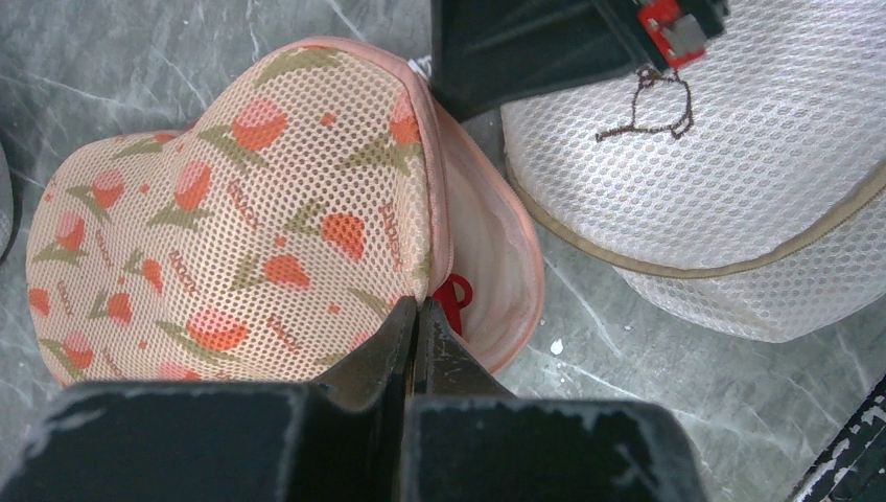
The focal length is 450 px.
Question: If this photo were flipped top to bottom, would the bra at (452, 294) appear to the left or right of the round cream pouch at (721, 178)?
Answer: Left.

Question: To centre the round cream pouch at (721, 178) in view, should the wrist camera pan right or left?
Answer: Right.

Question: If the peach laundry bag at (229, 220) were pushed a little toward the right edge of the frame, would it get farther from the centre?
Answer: No.

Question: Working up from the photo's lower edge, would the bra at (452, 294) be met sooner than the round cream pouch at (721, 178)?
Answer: Yes.

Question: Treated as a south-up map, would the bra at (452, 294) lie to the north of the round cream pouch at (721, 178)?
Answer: Yes.

